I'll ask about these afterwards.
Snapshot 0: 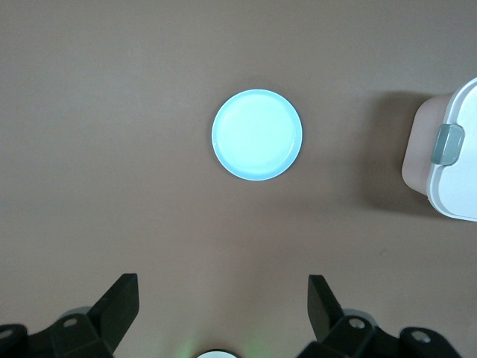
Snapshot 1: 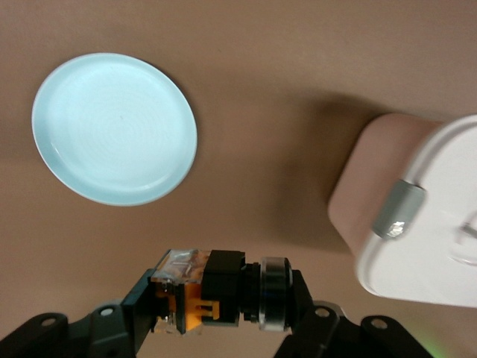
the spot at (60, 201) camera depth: 385 mm.
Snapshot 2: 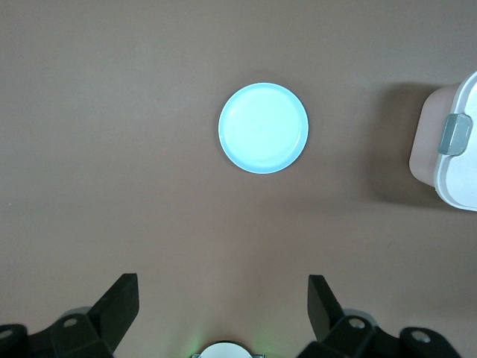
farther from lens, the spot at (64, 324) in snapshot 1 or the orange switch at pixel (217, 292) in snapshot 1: The orange switch at pixel (217, 292) in snapshot 1.
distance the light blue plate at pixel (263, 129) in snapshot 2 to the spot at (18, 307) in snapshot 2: 754 mm.
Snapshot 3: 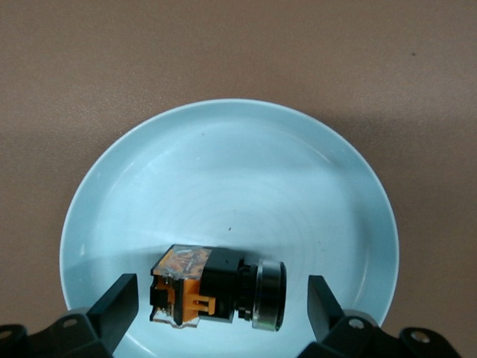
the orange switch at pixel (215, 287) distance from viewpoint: 140 mm.
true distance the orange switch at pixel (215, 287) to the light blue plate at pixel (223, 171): 62 mm.
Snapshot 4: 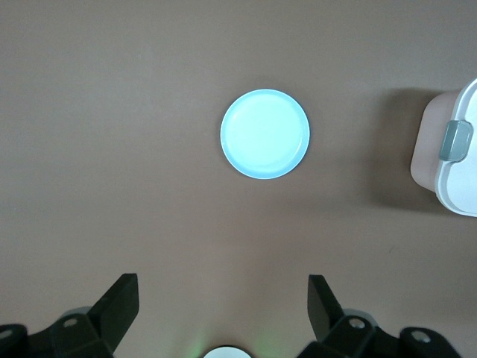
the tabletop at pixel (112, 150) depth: 641 mm.
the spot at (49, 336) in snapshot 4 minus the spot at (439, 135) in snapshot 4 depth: -410 mm.
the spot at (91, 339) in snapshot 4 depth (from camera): 91 mm.
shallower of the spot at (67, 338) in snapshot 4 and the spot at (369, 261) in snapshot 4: The spot at (67, 338) in snapshot 4.
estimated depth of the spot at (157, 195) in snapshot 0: 639 mm.
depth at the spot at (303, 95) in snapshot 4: 603 mm.
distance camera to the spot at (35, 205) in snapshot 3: 167 mm.
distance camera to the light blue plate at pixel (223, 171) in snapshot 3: 164 mm.
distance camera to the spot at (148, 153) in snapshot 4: 640 mm.
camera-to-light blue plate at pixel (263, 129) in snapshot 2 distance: 612 mm.
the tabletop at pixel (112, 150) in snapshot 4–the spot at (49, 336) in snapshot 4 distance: 597 mm.
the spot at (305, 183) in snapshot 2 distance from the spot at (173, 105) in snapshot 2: 333 mm.
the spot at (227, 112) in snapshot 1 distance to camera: 379 mm.
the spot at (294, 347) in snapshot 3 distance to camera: 186 mm.
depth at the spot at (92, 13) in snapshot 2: 579 mm.
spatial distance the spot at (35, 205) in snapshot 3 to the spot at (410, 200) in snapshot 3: 227 mm.
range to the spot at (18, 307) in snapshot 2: 725 mm.
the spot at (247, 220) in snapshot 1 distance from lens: 457 mm.
